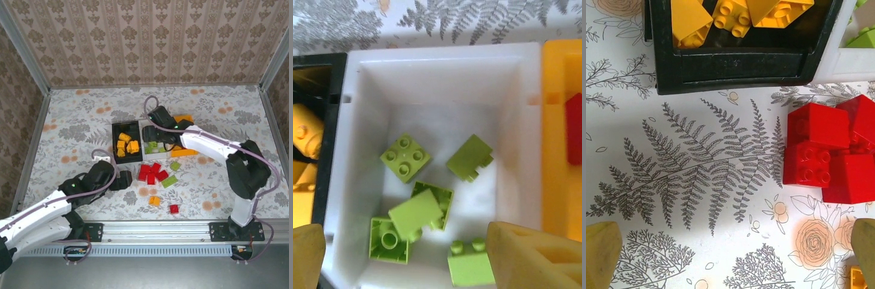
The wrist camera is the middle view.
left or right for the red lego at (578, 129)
Right, judging by the image.

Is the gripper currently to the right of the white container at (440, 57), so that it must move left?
no

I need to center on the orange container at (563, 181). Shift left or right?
right

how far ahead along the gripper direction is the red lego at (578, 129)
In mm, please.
About 76 mm, forward only.

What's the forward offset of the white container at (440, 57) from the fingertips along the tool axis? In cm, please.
Approx. 8.4 cm.

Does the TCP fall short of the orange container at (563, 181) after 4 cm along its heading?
no

